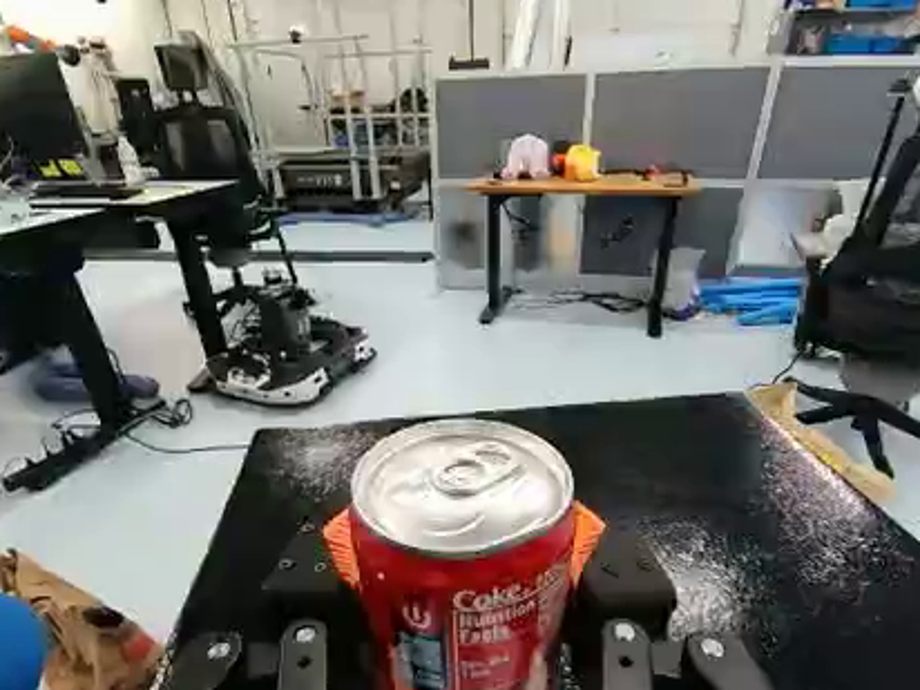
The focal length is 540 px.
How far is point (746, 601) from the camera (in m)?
0.31
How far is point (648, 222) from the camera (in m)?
2.85
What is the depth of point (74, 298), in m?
1.66
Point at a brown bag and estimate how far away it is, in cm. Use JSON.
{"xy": [99, 671], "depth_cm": 93.4}
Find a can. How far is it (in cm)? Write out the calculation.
Pixel: (463, 503)
Edges: (366, 619), (564, 604)
Size in pixels = √((564 - 366)² + (619 - 604)²) = 199 px
True size ≈ 4.8 cm
Distance from the camera = focal length · true size / size in pixels = 540 · 4.8 / 199 = 13.0 cm
